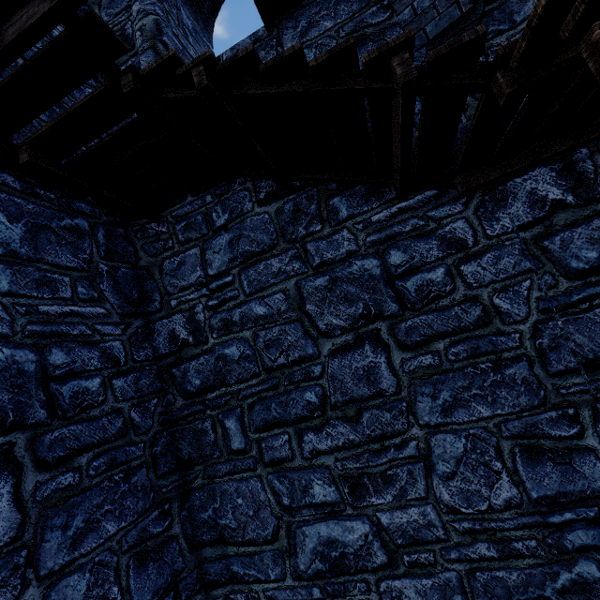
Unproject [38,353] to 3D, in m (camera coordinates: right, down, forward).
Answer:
(-2.61, 0.54, 3.00)

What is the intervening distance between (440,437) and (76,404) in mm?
3845

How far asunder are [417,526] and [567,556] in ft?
4.22

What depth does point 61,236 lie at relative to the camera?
12.0 feet

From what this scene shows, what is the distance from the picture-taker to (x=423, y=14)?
353 cm

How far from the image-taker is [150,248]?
4.53m

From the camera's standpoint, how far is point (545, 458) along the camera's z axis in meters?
2.87

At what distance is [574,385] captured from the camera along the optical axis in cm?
285

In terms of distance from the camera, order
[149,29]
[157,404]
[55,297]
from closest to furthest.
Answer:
[55,297], [157,404], [149,29]

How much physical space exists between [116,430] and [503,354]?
4.31 m

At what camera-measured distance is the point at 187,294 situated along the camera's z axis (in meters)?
4.28

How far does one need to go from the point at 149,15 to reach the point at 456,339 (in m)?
6.41

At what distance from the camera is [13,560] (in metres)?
2.35

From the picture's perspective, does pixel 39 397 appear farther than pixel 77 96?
No

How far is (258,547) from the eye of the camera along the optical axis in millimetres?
3652

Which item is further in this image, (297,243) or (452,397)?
(297,243)

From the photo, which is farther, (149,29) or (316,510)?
(149,29)

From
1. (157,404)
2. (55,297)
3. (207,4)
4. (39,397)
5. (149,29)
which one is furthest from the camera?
(207,4)

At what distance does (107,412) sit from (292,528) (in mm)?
2539

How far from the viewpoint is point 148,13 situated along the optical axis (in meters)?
4.63

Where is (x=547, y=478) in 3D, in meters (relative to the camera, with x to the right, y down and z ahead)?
(2.35, 1.70, 2.86)

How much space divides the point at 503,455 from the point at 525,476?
25cm

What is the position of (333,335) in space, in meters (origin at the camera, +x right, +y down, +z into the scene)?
(0.40, 0.42, 3.60)
